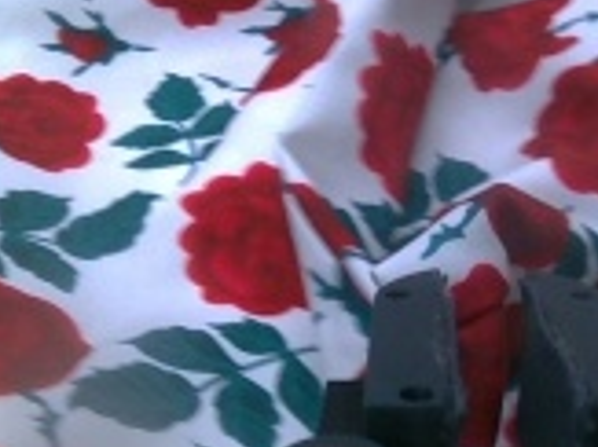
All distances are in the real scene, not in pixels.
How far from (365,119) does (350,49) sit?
15mm

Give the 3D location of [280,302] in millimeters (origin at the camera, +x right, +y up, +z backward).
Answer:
(-3, -14, -144)

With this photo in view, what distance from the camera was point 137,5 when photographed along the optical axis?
0.691 ft

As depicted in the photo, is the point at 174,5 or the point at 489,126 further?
the point at 174,5

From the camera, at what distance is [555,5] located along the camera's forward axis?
177 millimetres

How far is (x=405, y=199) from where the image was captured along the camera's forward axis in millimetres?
161

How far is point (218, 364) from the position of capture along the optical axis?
13.3 cm

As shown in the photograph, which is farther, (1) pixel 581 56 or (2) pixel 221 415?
(1) pixel 581 56

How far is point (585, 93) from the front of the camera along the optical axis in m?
0.163

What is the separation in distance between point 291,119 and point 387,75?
2.4cm

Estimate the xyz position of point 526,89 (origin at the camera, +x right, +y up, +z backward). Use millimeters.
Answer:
(49, 29, -168)

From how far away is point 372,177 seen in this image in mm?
160

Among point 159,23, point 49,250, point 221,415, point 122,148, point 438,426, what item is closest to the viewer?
point 438,426

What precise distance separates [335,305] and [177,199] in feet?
0.153

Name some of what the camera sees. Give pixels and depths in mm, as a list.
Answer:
- rose-print cloth (93, 218): 171 mm

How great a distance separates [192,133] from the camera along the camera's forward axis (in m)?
0.187

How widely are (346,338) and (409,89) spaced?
0.060 m

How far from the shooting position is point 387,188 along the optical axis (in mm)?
160
